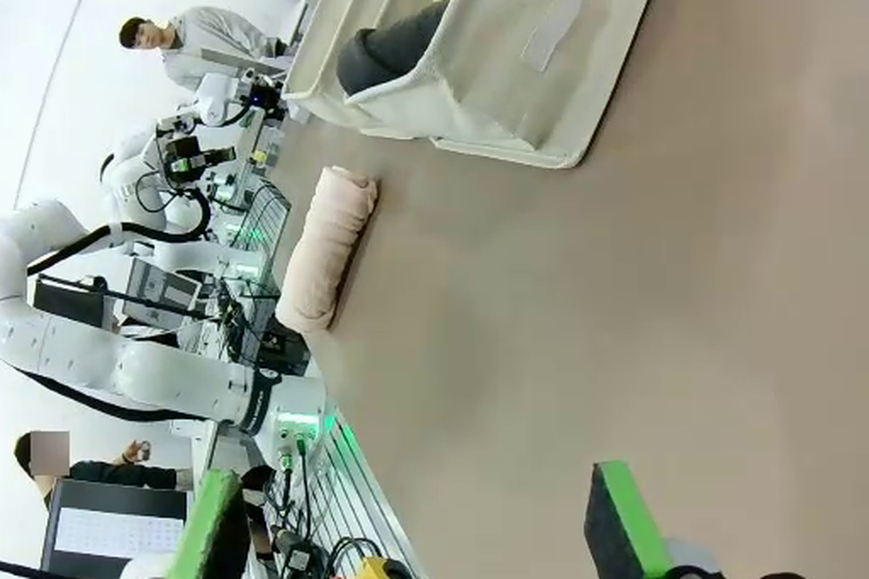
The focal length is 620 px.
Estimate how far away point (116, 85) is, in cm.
475.3
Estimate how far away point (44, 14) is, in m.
4.216
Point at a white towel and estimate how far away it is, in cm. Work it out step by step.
Pixel: (343, 199)
Opposite edges: (297, 329), (353, 174)
Apparent size = sqrt((353 - 297)^2 + (329 - 174)^2) = 165 px
Actual size: about 20.9 cm
Distance from the camera = focal length * actual size / apparent size = 620 * 20.9 / 165 = 78.5 cm
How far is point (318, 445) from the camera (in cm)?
116.4
